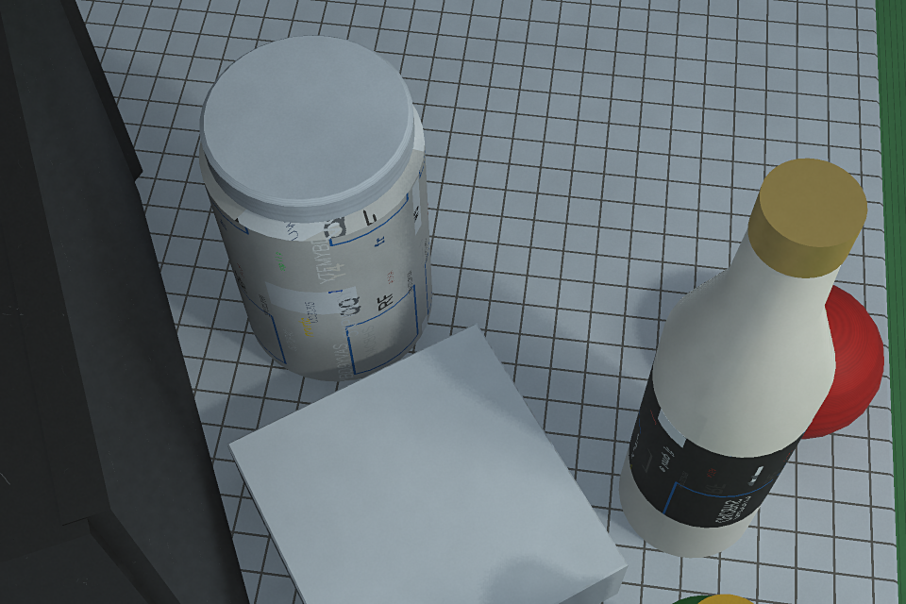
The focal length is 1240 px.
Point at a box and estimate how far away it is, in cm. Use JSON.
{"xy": [427, 491], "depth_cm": 50.6}
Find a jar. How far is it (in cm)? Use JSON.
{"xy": [321, 203], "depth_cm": 45.0}
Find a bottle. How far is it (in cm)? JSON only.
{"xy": [742, 367], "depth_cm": 39.7}
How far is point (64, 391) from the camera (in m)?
0.262
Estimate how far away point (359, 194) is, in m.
0.453
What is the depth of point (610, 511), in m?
0.545
